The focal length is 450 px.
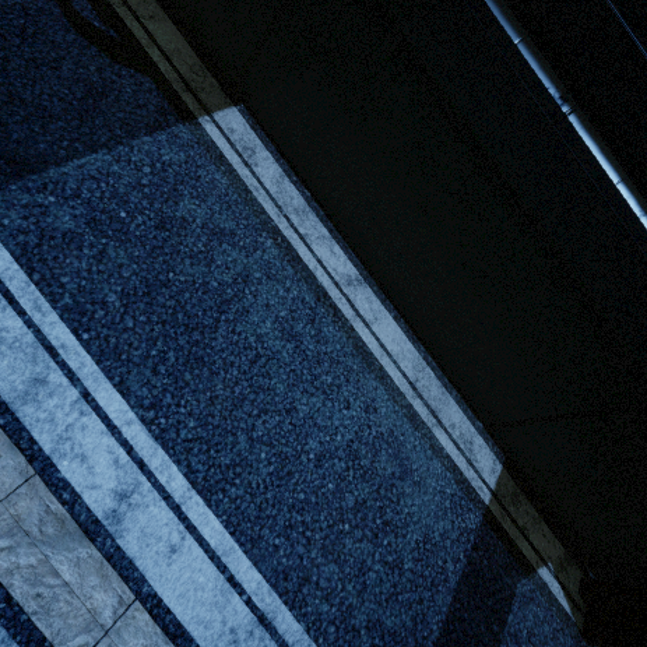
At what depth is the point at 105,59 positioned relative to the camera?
478cm

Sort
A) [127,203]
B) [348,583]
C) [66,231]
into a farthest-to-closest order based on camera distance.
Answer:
[348,583], [127,203], [66,231]

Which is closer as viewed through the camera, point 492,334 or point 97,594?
point 97,594

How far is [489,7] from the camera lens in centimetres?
377

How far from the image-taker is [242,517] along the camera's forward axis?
4280 millimetres

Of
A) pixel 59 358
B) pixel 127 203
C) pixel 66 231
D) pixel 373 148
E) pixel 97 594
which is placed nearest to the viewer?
pixel 97 594

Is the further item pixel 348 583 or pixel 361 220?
pixel 361 220

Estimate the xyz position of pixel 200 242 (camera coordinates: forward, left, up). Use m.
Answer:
(4.86, 1.39, 0.92)

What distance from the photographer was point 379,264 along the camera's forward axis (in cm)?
622

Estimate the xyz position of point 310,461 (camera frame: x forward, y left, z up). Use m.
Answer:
(4.92, 0.16, -1.45)

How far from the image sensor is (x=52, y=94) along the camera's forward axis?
14.0 ft

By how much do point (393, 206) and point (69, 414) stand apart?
4.22 m

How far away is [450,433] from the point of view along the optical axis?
252 inches

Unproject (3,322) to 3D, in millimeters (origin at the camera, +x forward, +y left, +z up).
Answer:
(3477, 2653, 16)

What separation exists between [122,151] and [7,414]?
288 centimetres

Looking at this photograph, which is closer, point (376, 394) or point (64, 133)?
point (64, 133)

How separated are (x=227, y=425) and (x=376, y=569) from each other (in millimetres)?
2250

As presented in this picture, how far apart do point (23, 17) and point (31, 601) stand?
552 cm

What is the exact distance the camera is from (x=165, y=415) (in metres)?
4.09

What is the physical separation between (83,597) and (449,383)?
506 cm

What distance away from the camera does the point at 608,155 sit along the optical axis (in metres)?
4.04

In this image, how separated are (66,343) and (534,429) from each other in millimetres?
5800

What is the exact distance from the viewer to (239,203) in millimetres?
5365
